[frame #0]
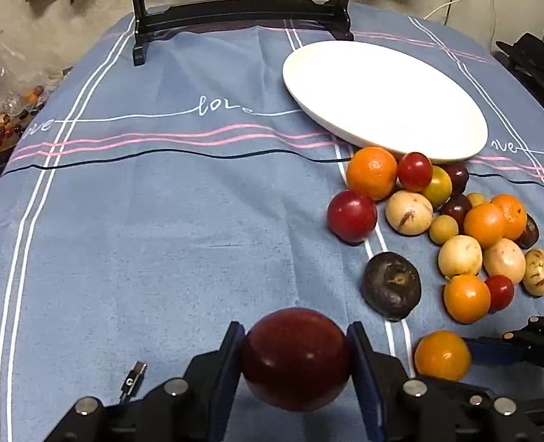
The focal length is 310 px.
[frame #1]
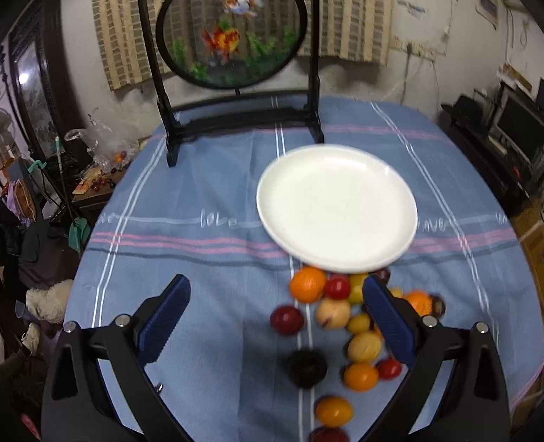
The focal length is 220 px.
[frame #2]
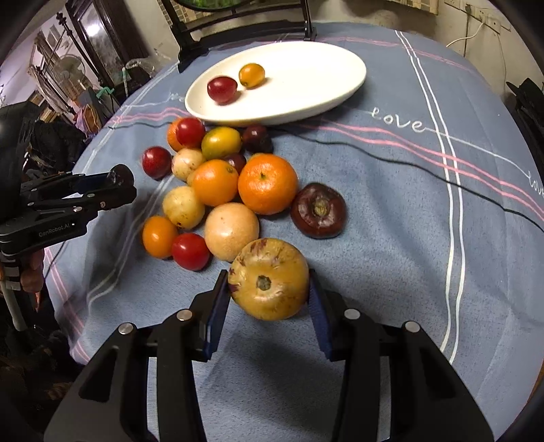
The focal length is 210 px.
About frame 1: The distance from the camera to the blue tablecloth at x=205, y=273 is 27.8 cm.
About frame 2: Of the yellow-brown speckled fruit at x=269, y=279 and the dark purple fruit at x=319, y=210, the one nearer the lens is the yellow-brown speckled fruit.
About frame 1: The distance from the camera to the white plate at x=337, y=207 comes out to 33.2 cm.
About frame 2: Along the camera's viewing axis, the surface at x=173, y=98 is 30.8 cm out.
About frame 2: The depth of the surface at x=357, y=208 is 15.2 cm.
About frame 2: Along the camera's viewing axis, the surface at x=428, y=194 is 14.0 cm out.
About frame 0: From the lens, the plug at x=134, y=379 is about 16.6 cm away.
